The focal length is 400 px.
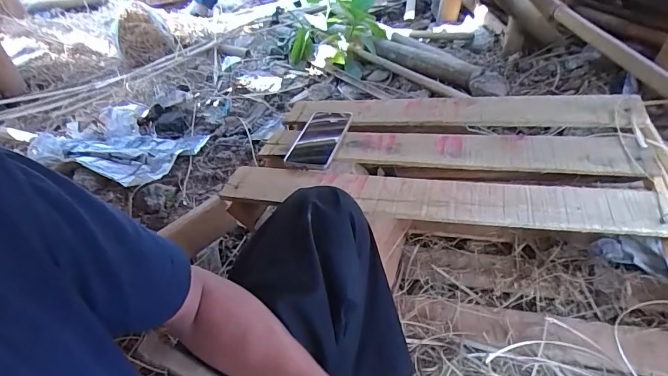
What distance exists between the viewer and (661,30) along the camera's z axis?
1240 millimetres

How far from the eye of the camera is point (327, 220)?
44.6cm

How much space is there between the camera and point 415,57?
1452 millimetres

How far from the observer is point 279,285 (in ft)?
1.416

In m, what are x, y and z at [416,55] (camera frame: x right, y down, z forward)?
(0.298, -0.478, 1.459)

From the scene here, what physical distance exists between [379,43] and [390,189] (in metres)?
1.150

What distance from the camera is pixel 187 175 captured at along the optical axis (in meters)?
1.138

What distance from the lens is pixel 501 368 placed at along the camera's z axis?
66.7 cm

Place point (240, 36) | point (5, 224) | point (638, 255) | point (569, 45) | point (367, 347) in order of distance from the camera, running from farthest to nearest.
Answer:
point (240, 36) > point (569, 45) > point (638, 255) > point (367, 347) > point (5, 224)

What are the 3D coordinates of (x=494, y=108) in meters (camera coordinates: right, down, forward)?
(0.270, -0.134, 0.683)

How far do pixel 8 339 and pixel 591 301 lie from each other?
802 millimetres

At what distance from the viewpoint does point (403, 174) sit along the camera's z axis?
1.996ft

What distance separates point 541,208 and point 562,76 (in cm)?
100.2

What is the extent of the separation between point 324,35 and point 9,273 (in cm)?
148.4

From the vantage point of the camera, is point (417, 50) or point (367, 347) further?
point (417, 50)

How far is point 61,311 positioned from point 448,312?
0.640 m

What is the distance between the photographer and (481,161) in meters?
0.605

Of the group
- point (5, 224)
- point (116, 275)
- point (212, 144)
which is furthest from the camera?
point (212, 144)

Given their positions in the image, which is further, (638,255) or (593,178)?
(638,255)

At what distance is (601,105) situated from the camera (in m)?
0.637

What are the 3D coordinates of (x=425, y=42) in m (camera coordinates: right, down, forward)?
(0.356, -0.566, 1.574)

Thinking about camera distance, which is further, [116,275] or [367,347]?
[367,347]

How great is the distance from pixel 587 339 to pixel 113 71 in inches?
70.63
